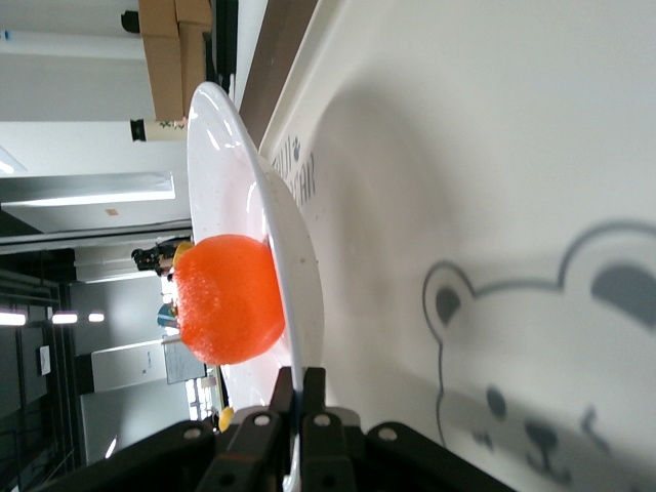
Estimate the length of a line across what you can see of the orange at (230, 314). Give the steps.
Real size: about 6.5 cm
Edge pixels: (218, 235), (238, 362)
Size in pixels = sqrt((238 - 218)^2 + (362 - 235)^2) = 129 px
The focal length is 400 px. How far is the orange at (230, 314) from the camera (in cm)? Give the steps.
Distance = focal length * real size / size in pixels = 400 * 6.5 / 129 = 20.2 cm
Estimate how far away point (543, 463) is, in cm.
11.4
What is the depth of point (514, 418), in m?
0.124
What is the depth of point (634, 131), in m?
0.084
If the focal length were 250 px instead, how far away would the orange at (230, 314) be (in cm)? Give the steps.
Distance = focal length * real size / size in pixels = 250 * 6.5 / 129 = 12.6 cm
